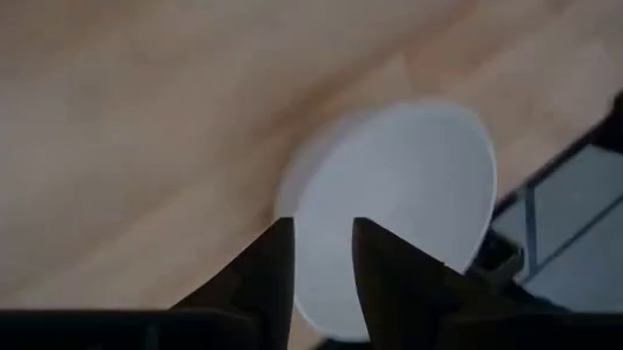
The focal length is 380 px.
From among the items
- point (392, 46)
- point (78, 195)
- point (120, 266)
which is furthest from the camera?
point (392, 46)

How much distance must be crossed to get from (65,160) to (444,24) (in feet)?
0.878

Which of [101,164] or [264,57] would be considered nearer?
[101,164]

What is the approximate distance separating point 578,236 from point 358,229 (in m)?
2.299

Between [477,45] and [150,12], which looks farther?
[477,45]

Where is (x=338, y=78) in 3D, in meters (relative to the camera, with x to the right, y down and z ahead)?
(0.018, -0.065, 0.258)

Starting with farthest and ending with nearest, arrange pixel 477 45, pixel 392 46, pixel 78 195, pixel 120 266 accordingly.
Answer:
pixel 477 45 → pixel 392 46 → pixel 120 266 → pixel 78 195

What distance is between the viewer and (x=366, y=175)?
10.89 inches

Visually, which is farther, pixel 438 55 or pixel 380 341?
pixel 438 55

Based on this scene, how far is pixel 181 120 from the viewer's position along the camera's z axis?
218 mm

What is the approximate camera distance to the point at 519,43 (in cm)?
33.3

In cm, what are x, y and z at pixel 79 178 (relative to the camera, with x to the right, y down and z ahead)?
(-12.7, 0.2, 20.2)

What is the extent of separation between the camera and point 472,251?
274 mm

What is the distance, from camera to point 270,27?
8.77 inches

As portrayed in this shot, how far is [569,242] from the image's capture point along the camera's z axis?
1.941 metres

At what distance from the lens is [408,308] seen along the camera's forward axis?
0.069 m

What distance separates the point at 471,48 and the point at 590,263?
2359 millimetres

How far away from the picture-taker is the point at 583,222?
6.407 feet

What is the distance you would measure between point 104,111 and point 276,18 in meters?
0.110

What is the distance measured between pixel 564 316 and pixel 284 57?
0.718 feet

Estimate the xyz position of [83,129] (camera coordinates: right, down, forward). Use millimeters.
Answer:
(-121, -24, 194)

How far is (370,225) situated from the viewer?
0.323 feet

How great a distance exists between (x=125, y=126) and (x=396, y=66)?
0.614ft
